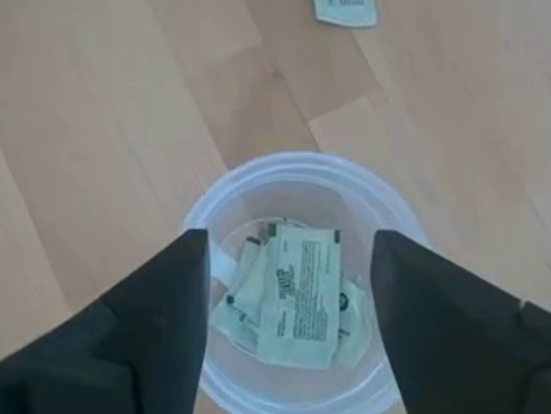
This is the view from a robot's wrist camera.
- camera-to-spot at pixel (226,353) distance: 9.9 in
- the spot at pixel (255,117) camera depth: 10.8 in
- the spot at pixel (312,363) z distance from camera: 9.6 in
